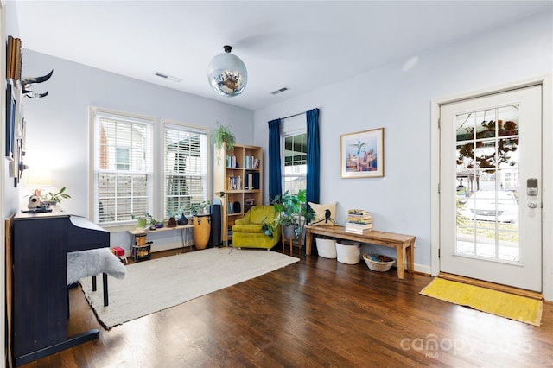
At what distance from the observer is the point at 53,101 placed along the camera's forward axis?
3.38m

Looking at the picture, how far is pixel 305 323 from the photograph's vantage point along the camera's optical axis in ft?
6.87

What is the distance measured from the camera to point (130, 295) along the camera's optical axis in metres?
2.57

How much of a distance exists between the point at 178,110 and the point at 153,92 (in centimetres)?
48

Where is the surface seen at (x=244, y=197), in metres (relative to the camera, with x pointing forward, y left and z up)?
(5.31, 0.66, -0.28)

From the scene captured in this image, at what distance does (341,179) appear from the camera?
416 centimetres

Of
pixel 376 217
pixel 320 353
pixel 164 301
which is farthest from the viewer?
pixel 376 217

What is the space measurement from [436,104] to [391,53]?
2.85ft

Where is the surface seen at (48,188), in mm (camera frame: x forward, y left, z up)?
(3332, 2998, -63)

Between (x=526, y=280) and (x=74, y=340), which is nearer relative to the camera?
(x=74, y=340)

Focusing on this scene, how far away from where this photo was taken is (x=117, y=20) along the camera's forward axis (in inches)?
103

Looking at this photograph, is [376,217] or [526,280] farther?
[376,217]

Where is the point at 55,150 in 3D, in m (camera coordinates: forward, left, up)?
(3.40, 2.97, 0.45)

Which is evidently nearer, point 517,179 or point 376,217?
point 517,179

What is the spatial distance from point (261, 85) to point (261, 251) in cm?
283

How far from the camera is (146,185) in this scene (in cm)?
425

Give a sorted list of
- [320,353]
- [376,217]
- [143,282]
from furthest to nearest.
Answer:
[376,217]
[143,282]
[320,353]

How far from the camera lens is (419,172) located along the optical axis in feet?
10.7

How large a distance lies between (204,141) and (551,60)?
4795 mm

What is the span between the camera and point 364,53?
10.7 feet

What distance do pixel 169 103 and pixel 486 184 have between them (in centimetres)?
477

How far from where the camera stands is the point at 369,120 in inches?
150

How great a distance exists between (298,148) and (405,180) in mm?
2112
